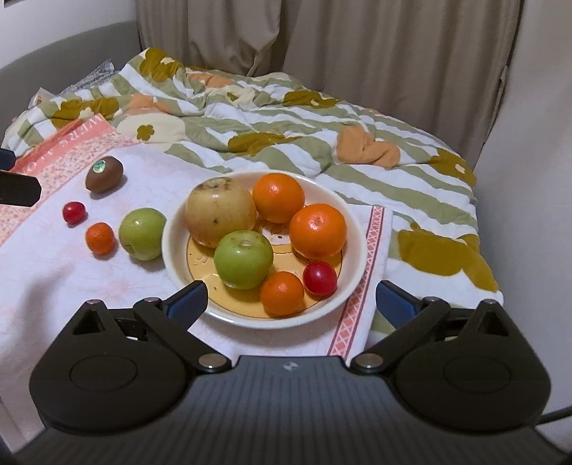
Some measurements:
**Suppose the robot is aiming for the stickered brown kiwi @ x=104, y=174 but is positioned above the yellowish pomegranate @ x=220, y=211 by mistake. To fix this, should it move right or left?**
Left.

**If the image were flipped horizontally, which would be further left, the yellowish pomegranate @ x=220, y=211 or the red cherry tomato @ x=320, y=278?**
The red cherry tomato.

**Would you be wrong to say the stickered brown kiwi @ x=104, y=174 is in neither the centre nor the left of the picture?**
Yes.

